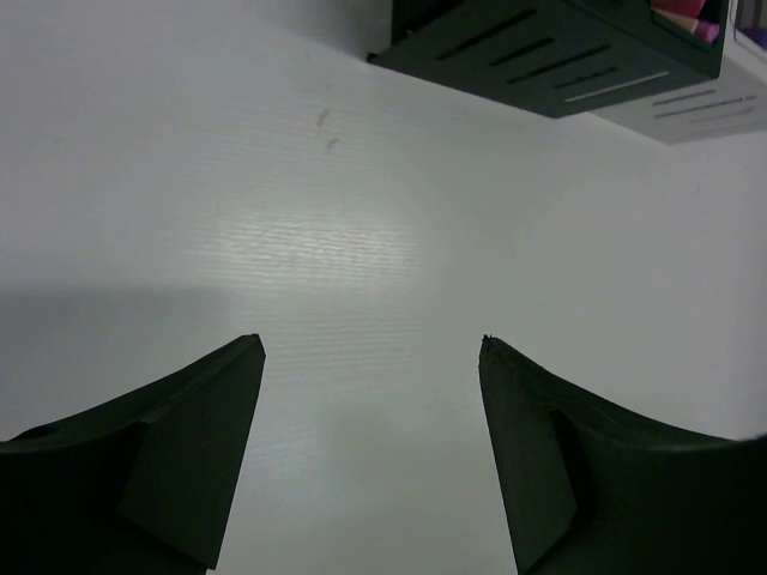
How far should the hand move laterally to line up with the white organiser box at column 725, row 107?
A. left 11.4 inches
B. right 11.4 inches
B.
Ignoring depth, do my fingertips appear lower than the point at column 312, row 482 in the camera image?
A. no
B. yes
A.
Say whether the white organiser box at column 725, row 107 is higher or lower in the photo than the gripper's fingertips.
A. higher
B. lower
A.
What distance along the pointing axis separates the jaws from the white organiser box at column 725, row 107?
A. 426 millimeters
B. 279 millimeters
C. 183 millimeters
B.
